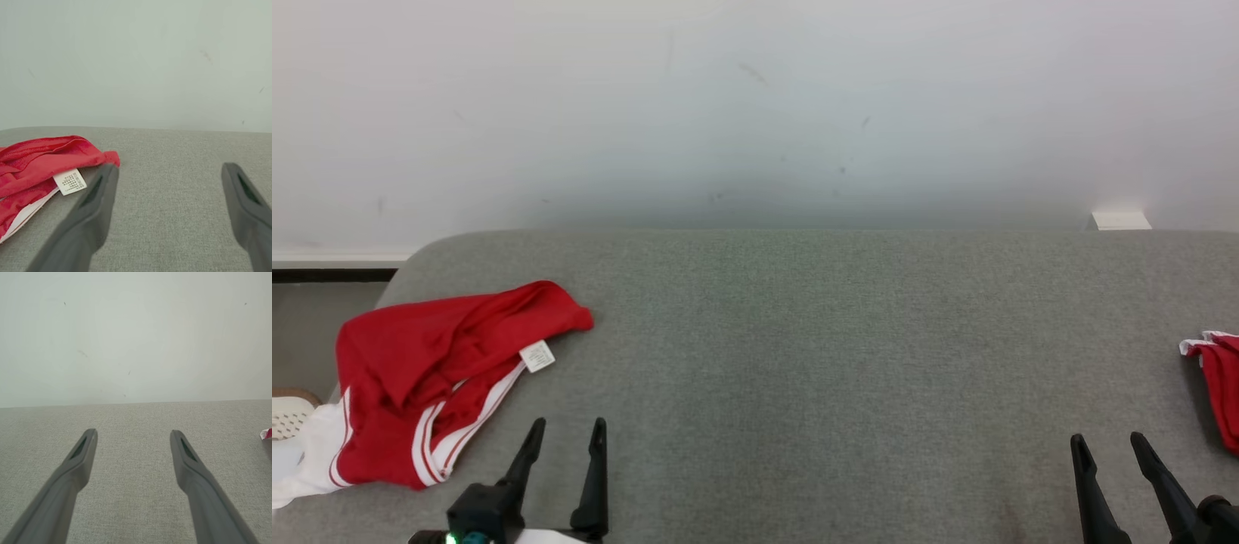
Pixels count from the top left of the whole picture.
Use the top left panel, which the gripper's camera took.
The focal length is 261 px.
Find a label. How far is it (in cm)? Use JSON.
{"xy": [70, 181], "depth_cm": 27.8}
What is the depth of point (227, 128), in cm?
73.4
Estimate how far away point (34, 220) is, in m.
0.252
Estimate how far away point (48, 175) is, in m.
0.271
